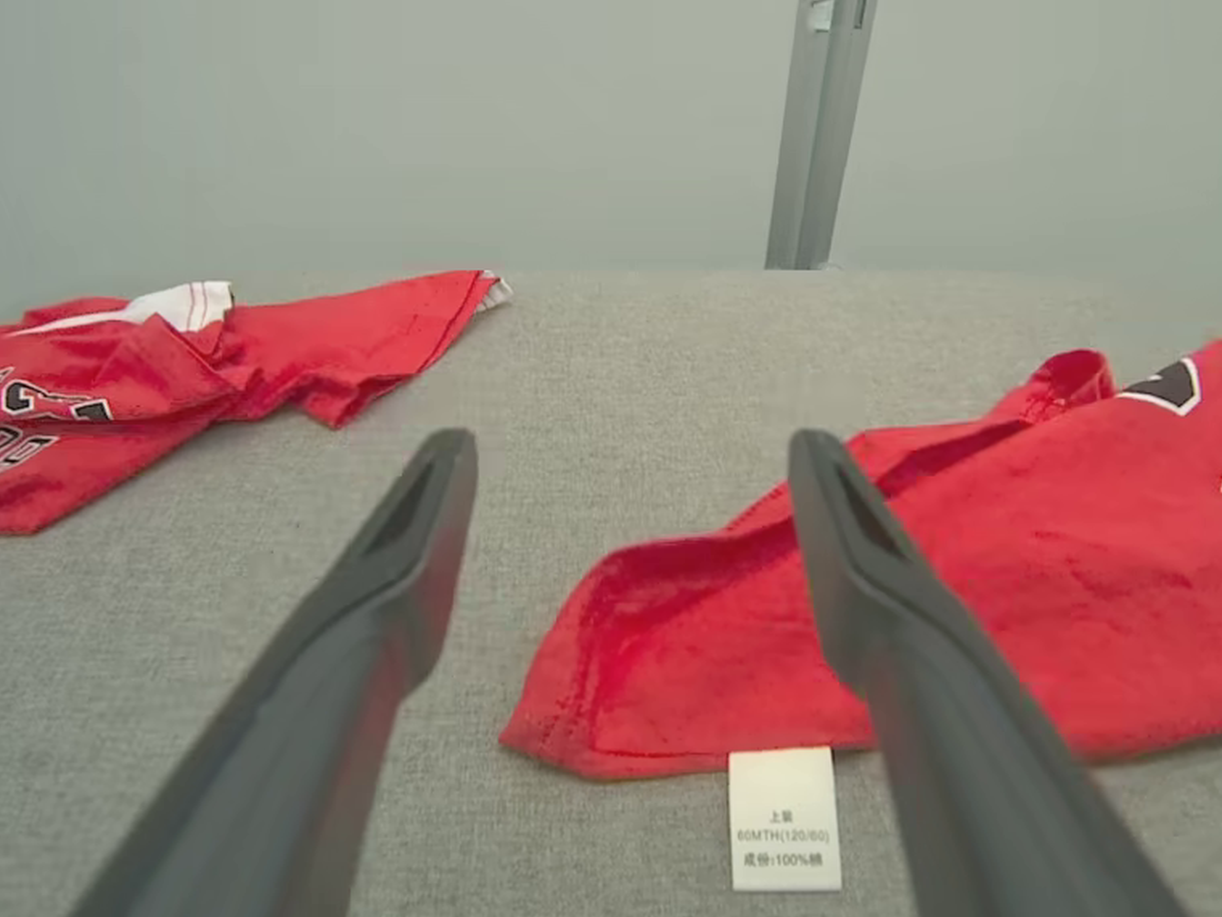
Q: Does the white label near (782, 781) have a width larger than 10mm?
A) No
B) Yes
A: B
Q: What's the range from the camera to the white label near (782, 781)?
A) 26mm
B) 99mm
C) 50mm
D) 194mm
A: D
